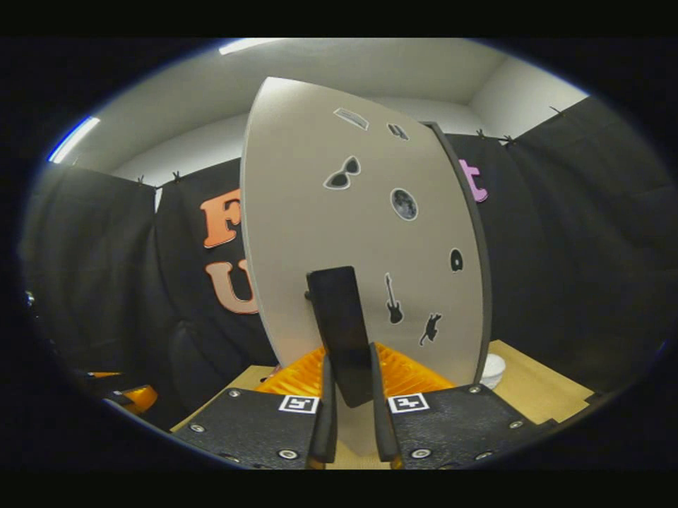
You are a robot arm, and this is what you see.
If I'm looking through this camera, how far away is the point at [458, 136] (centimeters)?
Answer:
I'd estimate 86.3 centimeters.
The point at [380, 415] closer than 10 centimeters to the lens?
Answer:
Yes
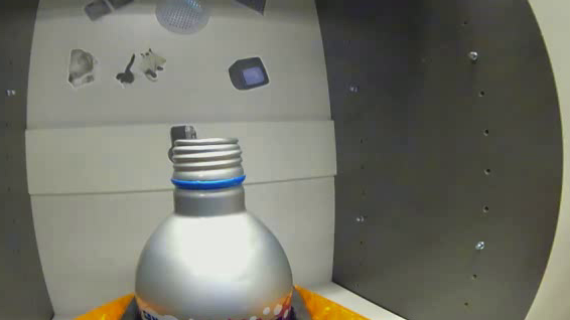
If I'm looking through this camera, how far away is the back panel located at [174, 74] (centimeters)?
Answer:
I'd estimate 33.7 centimeters.
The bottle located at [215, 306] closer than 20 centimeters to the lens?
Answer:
Yes
